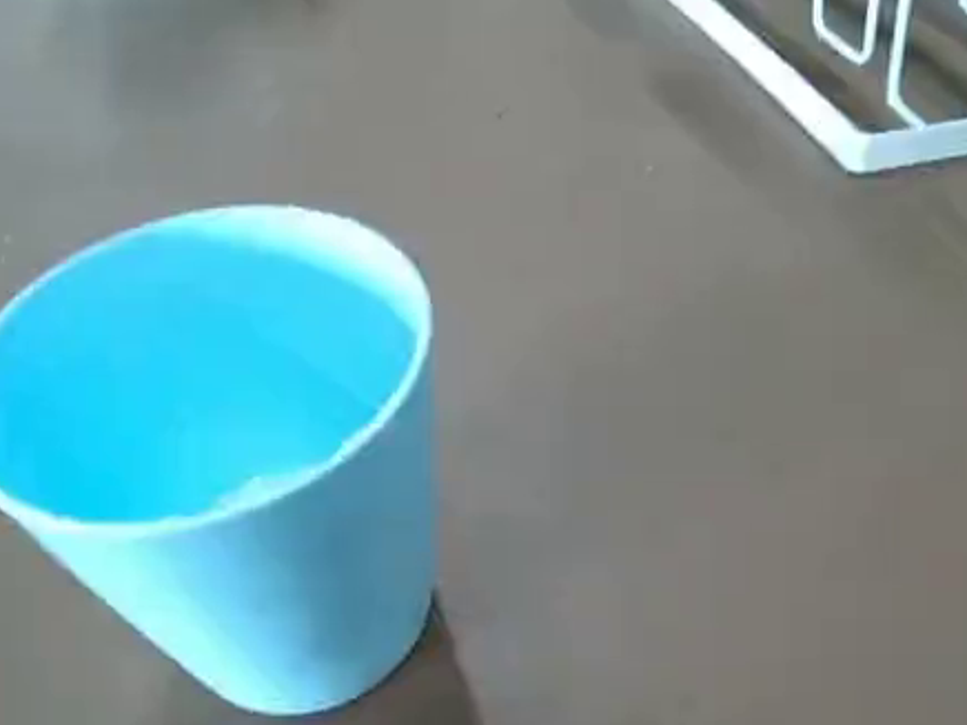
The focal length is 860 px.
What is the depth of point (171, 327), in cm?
17.0
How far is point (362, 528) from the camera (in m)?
0.136
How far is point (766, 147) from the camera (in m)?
0.323
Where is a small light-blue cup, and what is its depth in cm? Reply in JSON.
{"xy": [216, 468], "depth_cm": 19.7}
